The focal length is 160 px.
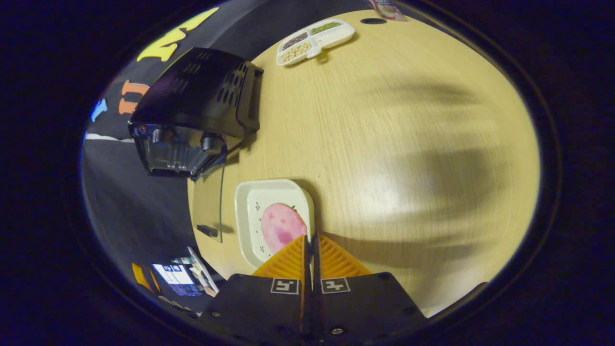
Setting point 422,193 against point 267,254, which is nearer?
point 422,193

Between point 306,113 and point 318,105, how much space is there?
19mm

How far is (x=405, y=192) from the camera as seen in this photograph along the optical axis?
100 millimetres

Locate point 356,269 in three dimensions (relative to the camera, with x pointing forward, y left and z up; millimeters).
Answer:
(81, -32, -71)

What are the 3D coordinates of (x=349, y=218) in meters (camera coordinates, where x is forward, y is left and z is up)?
(0.127, -0.036, -0.042)

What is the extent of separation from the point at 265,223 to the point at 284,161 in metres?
0.09

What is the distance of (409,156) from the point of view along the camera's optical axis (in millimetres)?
99

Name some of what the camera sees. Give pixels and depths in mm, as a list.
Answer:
- square white plate (250, 211): 209 mm
- oven (197, 101): 129 mm

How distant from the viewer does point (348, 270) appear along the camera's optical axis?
81 mm

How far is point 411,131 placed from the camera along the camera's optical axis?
0.10 metres

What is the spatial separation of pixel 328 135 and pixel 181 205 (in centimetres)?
105.6

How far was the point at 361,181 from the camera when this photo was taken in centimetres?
12.3

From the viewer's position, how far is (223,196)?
28.5 centimetres

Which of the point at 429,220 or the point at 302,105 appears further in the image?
the point at 302,105

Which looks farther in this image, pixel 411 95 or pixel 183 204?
pixel 183 204

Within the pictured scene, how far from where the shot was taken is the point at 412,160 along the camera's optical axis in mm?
98

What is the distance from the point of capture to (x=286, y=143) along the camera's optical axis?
0.18m

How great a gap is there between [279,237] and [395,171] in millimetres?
144
